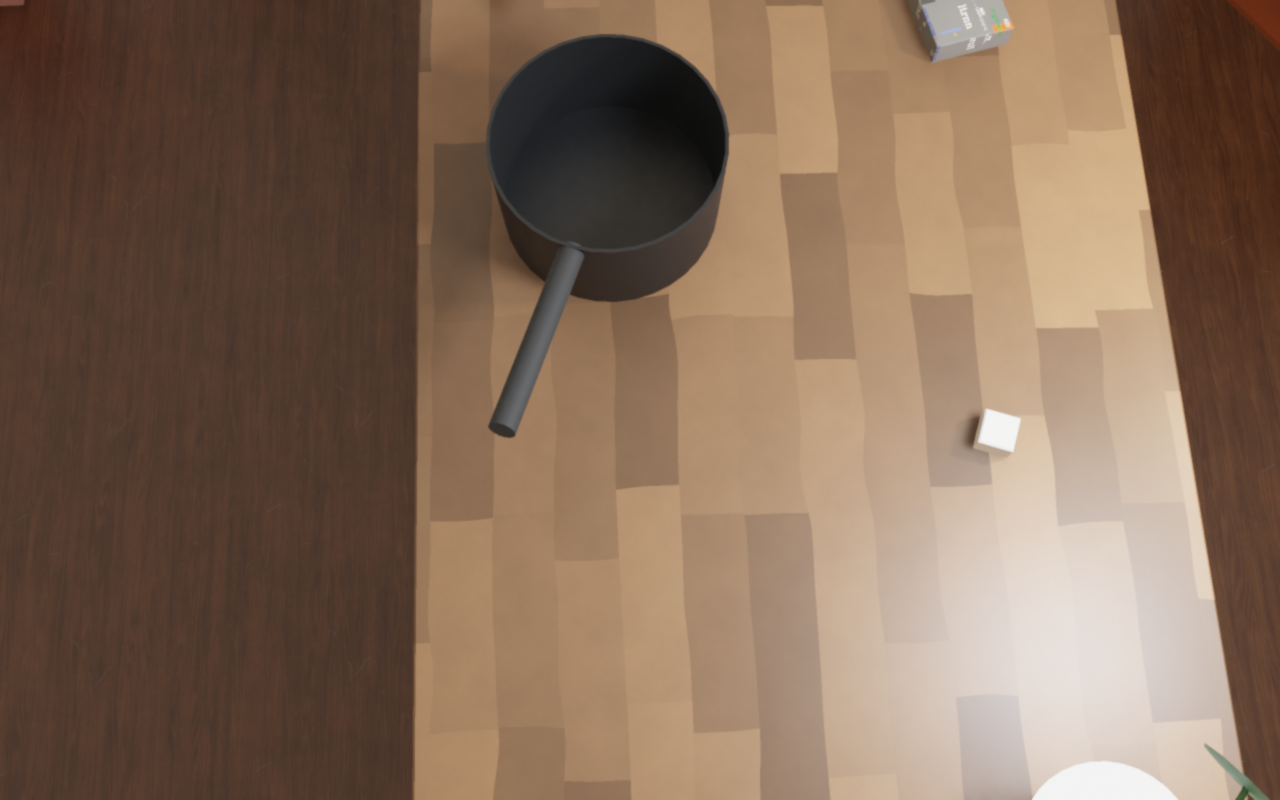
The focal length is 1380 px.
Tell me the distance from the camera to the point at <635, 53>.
approximately 46.6 inches

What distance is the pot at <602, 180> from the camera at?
approximately 49.1 inches

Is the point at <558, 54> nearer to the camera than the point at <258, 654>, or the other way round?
the point at <558, 54>

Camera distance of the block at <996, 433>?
approximately 45.6 inches

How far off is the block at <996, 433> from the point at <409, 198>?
approximately 52.5 inches

